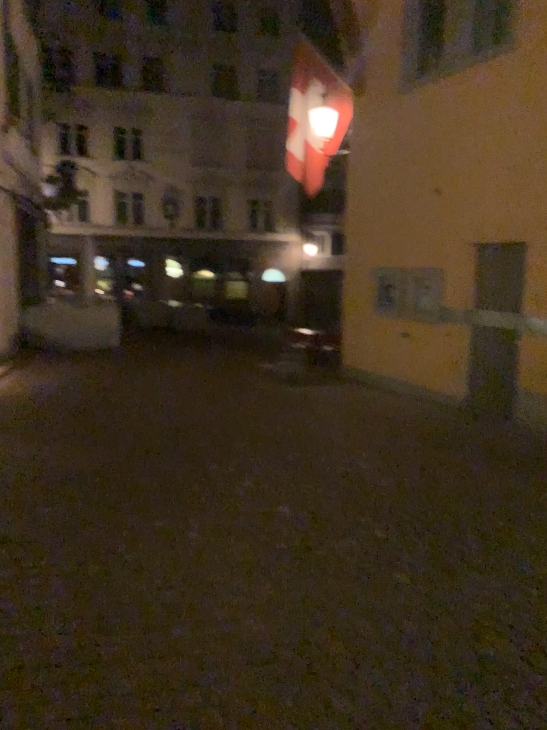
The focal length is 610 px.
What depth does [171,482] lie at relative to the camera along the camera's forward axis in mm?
4738

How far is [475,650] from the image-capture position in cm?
267

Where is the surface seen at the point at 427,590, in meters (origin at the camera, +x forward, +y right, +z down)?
(3.19, 0.81, 1.21)

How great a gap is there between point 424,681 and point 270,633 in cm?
69

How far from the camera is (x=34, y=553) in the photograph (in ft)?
11.4

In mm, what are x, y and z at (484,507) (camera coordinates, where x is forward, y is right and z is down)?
(4441, 1536, 1090)

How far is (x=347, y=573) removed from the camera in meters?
3.35

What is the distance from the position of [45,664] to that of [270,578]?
47.0 inches

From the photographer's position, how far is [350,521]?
13.3ft

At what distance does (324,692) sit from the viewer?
2383 mm

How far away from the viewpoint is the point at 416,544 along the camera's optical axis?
12.3 ft

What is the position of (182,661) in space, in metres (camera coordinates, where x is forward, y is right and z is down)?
(2.55, -0.37, 1.26)

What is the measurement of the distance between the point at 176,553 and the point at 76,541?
617mm

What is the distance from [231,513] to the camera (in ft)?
13.6

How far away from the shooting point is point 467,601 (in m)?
3.09
